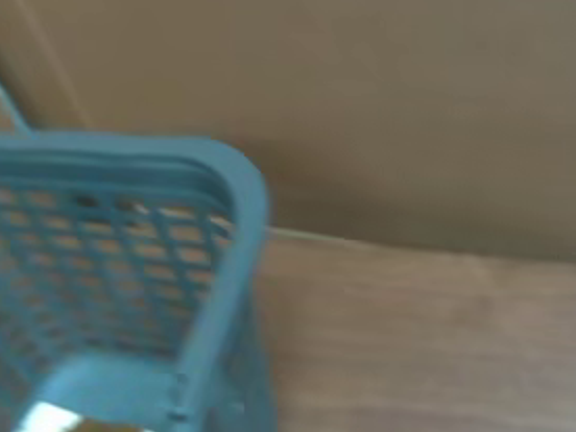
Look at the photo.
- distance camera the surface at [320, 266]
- About 684 millimeters
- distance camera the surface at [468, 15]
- About 491 millimeters
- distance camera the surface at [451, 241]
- About 671 millimeters
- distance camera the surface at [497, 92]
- About 534 millimeters
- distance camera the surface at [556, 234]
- About 633 millimeters
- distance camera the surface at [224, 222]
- About 437 millimeters
